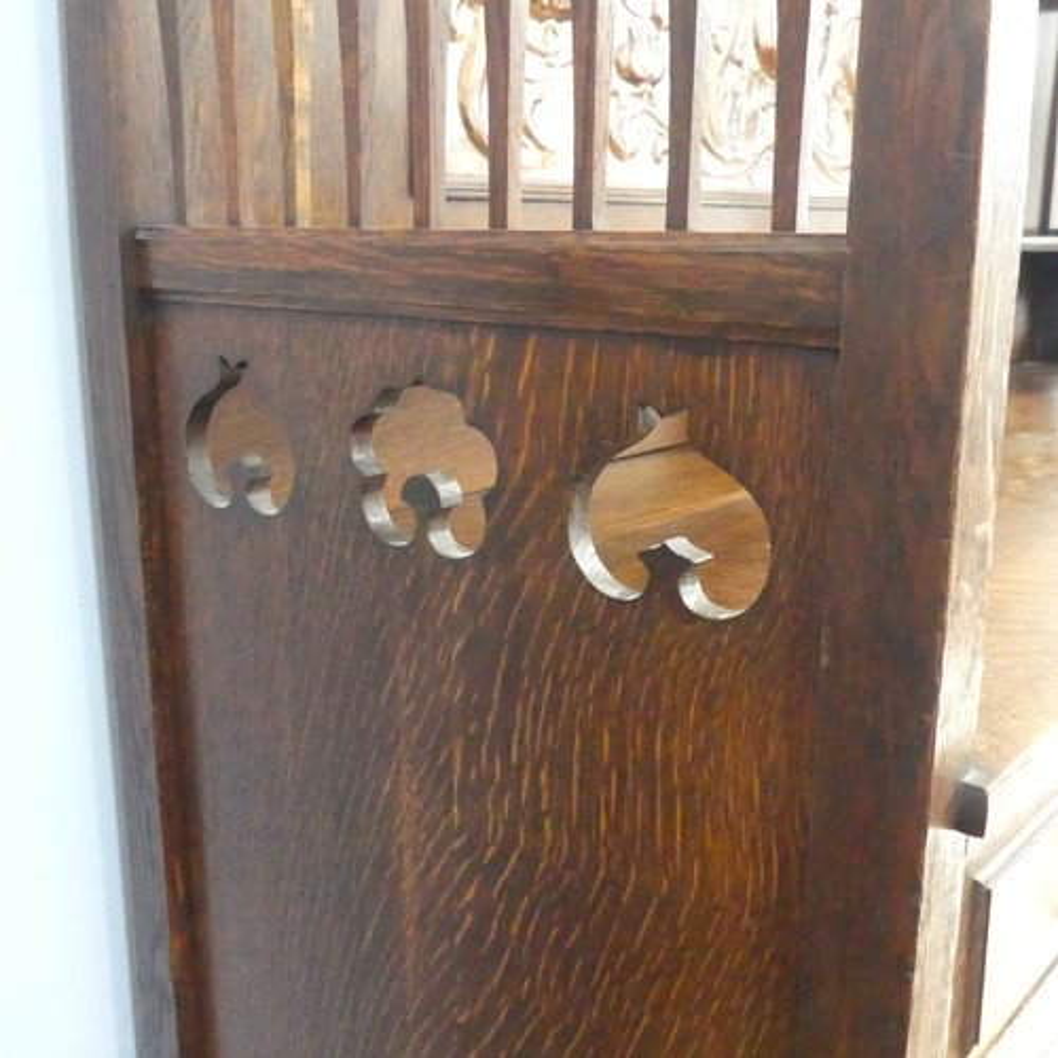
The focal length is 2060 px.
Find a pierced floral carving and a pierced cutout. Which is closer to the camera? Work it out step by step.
Pierced floral carving: pixel (424, 470), depth ≈ 82.7 cm
Pierced cutout: pixel (671, 521), depth ≈ 97.6 cm
Compare the depths: 82.7 < 97.6
Closer to the camera: pierced floral carving
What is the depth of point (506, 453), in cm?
67.0
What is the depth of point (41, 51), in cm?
76.1
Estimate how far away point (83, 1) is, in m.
0.747
